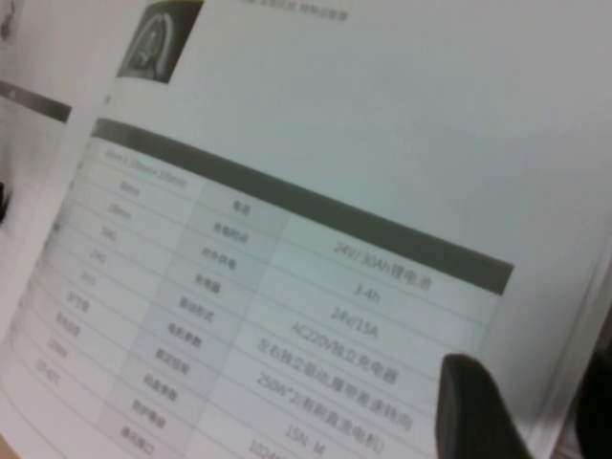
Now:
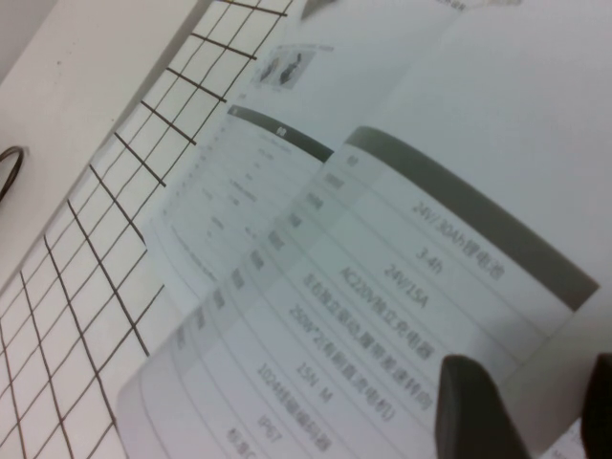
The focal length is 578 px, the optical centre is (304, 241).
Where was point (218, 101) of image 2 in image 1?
out of view
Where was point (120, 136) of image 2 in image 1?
out of view
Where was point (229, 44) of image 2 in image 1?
out of view
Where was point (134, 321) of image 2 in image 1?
out of view
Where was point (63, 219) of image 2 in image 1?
out of view
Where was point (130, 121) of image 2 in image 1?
out of view
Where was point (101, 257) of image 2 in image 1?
out of view
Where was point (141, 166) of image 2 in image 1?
out of view
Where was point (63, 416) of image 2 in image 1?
out of view
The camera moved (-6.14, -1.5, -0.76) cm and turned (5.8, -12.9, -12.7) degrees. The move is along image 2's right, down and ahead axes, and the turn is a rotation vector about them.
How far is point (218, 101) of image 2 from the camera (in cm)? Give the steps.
Same point in image 1: out of view, so can't triangulate
Estimated depth ≈ 50.1 cm
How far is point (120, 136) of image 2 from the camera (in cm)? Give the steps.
Same point in image 1: out of view, so can't triangulate
Estimated depth ≈ 61.3 cm
